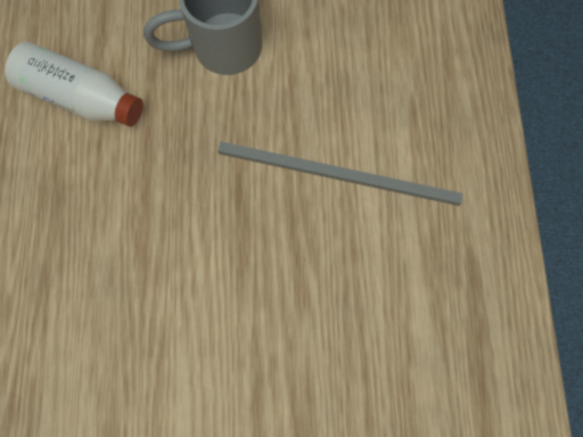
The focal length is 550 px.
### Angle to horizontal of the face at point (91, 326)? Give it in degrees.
0

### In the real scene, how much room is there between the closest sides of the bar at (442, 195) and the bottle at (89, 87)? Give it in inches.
3.3

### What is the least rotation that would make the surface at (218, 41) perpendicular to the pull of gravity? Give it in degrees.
90

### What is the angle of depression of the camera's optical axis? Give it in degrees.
75

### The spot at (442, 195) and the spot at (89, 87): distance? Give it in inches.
13.7

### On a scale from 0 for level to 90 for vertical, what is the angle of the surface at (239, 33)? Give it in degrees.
90

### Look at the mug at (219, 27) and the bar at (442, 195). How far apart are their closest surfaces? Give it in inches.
3.1

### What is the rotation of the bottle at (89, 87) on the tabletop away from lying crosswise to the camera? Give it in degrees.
24

